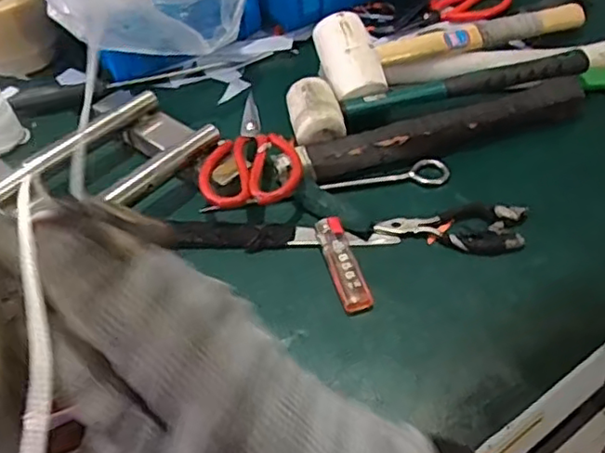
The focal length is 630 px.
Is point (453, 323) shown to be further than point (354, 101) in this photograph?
No

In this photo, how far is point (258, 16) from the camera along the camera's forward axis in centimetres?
73.3

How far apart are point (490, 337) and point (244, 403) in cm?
30.4

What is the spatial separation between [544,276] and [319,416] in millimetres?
331

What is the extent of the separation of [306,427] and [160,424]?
4.4 centimetres

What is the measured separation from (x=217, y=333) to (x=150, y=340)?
2.0 cm

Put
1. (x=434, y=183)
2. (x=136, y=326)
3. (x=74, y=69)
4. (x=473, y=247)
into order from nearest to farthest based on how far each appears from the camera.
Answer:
(x=136, y=326)
(x=473, y=247)
(x=434, y=183)
(x=74, y=69)

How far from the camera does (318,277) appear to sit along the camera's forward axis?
19.29 inches

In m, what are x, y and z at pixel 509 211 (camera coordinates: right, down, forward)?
(0.170, -0.013, 0.513)

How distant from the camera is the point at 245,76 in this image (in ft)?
2.325

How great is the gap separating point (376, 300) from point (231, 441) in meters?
0.301

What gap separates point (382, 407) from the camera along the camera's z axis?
1.369 feet

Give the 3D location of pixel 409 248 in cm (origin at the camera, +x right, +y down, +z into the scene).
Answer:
(8.6, 1.8, 50.7)

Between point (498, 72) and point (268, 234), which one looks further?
point (498, 72)

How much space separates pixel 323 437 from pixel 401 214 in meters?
0.349

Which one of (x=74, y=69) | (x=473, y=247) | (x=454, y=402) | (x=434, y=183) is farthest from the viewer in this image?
(x=74, y=69)

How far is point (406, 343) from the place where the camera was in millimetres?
448

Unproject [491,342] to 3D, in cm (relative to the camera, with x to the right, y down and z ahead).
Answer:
(13.5, 8.3, 44.7)

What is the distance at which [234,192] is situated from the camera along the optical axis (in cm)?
54.5

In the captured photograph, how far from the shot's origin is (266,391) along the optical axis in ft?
0.641

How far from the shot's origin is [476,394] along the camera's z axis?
41.9 centimetres

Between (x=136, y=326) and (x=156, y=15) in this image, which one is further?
(x=156, y=15)

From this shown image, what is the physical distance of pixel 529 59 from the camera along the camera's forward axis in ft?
2.065
